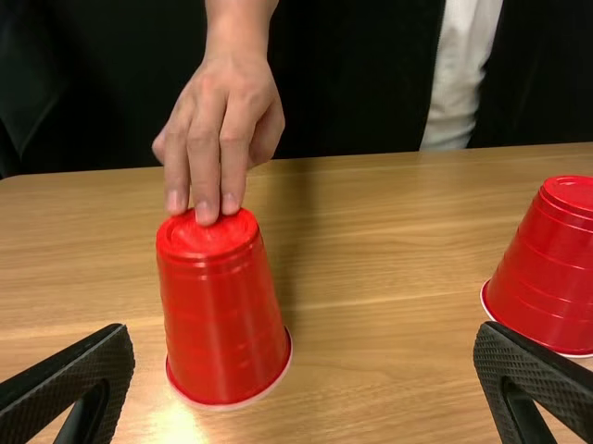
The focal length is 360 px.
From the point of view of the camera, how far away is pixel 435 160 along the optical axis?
0.604m

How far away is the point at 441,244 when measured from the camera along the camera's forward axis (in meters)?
0.397

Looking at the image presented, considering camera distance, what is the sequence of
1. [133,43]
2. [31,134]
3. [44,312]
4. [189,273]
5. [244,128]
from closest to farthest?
[189,273] → [244,128] → [44,312] → [133,43] → [31,134]

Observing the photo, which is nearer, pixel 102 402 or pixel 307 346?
pixel 102 402

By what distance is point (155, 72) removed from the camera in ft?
1.882

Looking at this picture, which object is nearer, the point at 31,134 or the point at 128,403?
the point at 128,403

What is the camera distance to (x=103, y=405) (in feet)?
0.229

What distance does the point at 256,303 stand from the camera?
0.751ft

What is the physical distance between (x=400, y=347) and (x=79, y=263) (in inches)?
12.94

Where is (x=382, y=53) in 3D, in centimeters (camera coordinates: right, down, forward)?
(13.5, -27.3, 58.8)

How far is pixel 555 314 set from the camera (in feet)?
0.888

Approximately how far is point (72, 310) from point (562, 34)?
0.812 meters

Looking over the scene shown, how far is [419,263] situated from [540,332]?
0.395ft

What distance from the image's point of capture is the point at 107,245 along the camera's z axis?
405mm

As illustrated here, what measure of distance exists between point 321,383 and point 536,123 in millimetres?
683

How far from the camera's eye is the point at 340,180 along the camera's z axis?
0.541 metres

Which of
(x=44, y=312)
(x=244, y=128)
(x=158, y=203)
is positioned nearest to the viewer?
(x=244, y=128)

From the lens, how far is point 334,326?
0.981 ft

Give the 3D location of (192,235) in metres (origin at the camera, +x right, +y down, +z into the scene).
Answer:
(-0.065, 0.009, 0.220)

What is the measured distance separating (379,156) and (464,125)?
0.617ft

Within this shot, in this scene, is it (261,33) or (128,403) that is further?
(261,33)

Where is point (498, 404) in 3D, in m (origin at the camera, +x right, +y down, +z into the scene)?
(0.040, 0.037, 0.072)

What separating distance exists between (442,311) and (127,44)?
1.888ft
